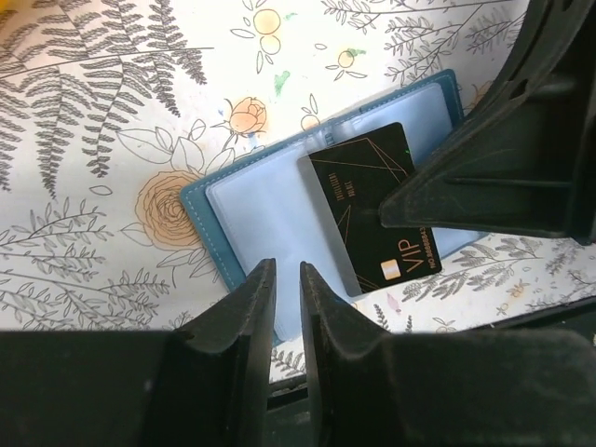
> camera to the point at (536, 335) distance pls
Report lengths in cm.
around 3.4 centimetres
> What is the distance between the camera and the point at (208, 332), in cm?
around 7.7 centimetres
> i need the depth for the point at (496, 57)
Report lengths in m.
around 0.206 metres
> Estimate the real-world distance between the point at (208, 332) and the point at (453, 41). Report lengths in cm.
around 20.2 centimetres
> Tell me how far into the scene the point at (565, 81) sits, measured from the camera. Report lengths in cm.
around 13.7 centimetres
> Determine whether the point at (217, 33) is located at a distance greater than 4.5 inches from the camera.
yes
